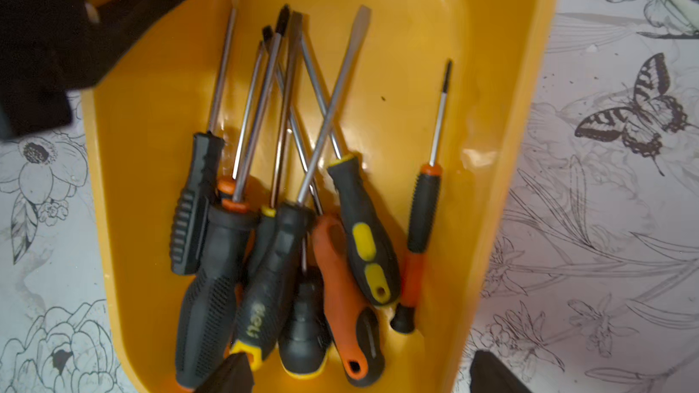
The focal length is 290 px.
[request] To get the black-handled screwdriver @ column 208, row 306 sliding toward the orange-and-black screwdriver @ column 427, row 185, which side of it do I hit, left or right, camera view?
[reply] left
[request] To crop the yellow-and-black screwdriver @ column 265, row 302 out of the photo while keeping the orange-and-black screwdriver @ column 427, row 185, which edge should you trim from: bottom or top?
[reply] bottom
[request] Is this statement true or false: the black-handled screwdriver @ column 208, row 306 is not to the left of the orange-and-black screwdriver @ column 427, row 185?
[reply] false
